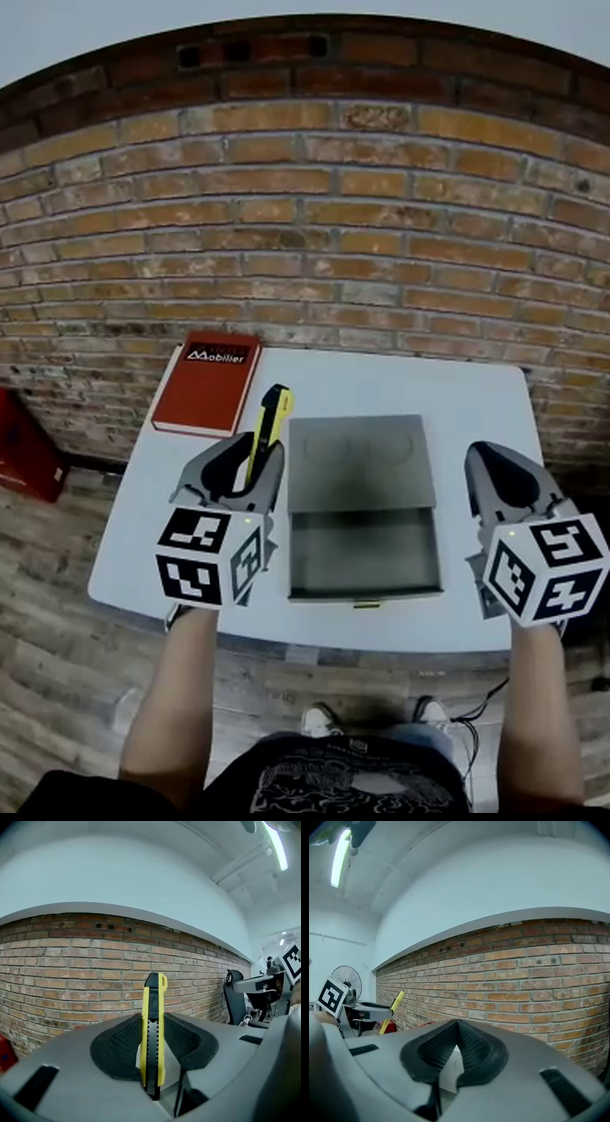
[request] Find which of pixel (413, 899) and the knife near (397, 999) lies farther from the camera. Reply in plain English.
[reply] Pixel (413, 899) is deeper.
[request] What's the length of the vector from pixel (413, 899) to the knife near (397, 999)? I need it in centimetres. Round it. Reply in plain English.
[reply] 111 centimeters
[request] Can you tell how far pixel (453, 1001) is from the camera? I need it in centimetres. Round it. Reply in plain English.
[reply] I'd estimate 58 centimeters.
